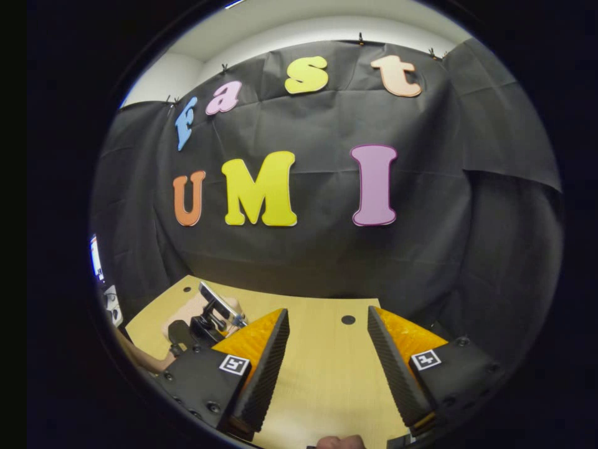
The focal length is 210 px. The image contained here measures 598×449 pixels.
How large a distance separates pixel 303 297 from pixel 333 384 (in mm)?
510

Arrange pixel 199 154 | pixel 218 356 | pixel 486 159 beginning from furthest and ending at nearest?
pixel 199 154, pixel 486 159, pixel 218 356

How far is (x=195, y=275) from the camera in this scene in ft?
3.44

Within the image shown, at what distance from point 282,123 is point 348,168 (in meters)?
0.35

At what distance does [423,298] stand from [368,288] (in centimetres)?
28.2

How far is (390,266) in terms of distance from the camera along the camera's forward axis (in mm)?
765

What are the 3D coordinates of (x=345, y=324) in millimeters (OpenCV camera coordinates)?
(170, 431, 680)

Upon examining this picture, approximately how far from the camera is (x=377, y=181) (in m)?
0.70

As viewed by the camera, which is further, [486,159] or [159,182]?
[159,182]

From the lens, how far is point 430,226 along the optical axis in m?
0.70

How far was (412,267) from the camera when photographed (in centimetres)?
74.3

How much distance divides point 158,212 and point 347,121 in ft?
3.94

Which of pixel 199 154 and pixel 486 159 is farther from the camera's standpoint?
pixel 199 154

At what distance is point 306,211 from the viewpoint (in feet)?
2.62

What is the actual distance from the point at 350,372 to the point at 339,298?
43.2cm

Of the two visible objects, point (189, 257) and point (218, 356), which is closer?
point (218, 356)

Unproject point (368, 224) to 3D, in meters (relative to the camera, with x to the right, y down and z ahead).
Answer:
(0.260, -0.005, 0.738)

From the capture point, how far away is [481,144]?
50.9cm

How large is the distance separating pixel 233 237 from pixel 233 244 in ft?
0.11

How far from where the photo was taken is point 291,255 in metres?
0.85

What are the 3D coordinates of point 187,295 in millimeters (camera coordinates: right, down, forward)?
(-594, 393, 882)

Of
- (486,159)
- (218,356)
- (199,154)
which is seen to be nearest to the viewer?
(218,356)

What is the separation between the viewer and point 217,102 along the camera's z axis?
0.80m
